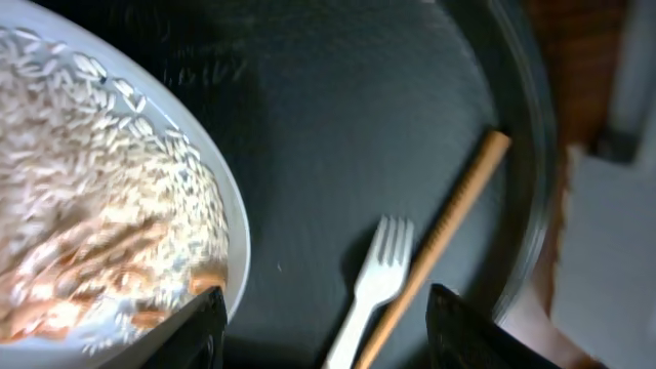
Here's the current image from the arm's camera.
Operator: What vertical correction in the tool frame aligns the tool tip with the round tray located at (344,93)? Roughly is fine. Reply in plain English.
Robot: The round tray located at (344,93) is 0.04 meters up.
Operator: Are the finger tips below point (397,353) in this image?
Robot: No.
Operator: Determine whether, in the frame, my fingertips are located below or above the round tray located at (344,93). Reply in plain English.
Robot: In the frame, the fingertips are below the round tray located at (344,93).
